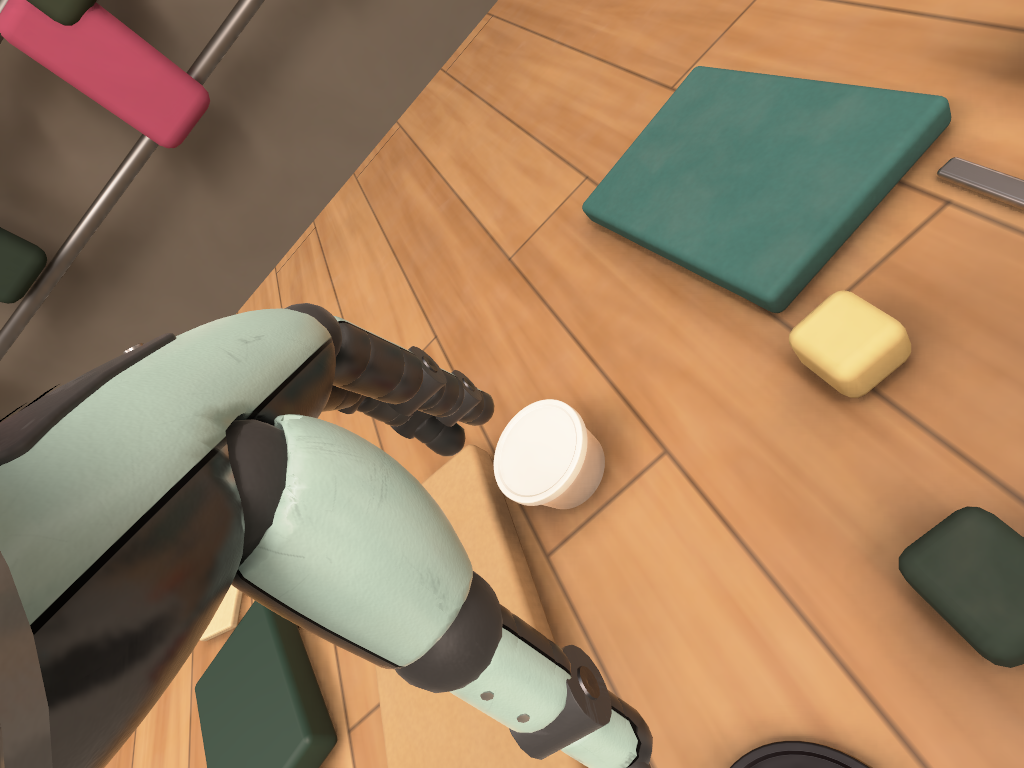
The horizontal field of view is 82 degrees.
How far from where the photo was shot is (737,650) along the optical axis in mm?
396

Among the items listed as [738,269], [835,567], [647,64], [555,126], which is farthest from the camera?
[555,126]

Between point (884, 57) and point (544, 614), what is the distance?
1.885ft

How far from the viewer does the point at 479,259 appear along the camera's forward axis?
80.8 centimetres

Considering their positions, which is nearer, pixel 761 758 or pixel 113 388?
pixel 113 388

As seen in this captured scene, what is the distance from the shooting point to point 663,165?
608mm

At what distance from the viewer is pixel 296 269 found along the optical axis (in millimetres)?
1240

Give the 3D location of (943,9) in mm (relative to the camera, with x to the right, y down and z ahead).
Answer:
(374, -324, 512)

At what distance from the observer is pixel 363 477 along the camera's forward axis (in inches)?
3.08

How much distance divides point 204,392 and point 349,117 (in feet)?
6.892

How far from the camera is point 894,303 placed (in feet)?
1.410

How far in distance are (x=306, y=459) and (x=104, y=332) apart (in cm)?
241.5

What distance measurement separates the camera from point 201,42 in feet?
5.477

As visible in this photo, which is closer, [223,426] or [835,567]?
[223,426]

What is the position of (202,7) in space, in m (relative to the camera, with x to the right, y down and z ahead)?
(-0.852, -1.036, 1.625)

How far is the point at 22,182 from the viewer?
1711mm

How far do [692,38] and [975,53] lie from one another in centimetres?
32.8

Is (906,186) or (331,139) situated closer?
(906,186)

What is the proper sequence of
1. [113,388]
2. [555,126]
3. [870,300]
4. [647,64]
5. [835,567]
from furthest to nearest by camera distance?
[555,126], [647,64], [870,300], [835,567], [113,388]

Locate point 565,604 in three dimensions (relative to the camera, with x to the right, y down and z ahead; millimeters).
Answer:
(45, 184, 494)

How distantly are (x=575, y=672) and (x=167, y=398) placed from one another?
7.9cm

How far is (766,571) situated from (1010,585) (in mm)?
140

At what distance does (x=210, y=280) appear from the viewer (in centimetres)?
207.1
